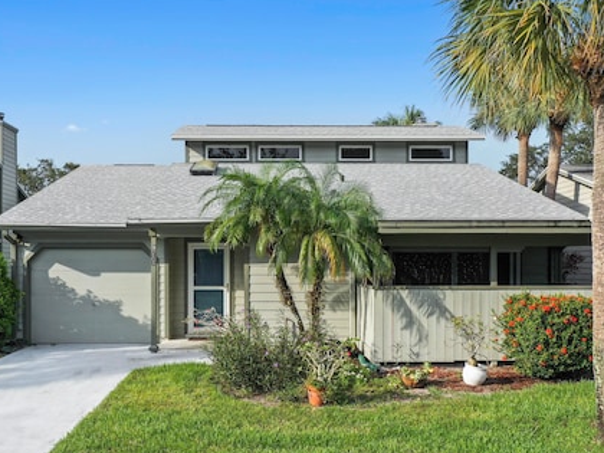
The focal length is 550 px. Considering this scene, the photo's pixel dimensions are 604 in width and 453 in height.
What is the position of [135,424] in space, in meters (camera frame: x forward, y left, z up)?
(5.72, 1.75, -2.09)

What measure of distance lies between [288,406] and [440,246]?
5.64 m

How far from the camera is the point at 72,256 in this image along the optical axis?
11238 millimetres

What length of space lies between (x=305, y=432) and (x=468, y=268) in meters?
6.91

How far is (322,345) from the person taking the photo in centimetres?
717

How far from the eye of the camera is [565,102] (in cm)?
683

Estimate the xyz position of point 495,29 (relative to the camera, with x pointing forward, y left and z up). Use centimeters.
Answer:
(543, -184, 188)

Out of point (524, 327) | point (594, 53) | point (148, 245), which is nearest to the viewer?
point (594, 53)

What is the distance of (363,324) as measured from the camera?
31.2 feet

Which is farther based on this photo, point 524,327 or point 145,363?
point 145,363

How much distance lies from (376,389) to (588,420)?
250cm

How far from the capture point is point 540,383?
7.59 m

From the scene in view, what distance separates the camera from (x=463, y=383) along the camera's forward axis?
306 inches

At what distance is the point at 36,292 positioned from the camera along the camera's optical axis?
36.7 feet

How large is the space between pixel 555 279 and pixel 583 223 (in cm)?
355

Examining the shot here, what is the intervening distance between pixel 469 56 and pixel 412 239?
525 centimetres

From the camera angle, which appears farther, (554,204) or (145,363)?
(554,204)

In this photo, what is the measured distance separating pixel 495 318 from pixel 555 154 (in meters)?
11.6

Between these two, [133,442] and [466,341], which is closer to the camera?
[133,442]

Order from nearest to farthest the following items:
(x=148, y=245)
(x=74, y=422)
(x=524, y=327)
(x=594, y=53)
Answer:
(x=594, y=53) → (x=74, y=422) → (x=524, y=327) → (x=148, y=245)

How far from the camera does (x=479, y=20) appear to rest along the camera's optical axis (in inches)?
236

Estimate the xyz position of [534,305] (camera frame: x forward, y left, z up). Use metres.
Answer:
(7.62, -3.13, -1.07)

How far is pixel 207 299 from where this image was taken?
11.3m
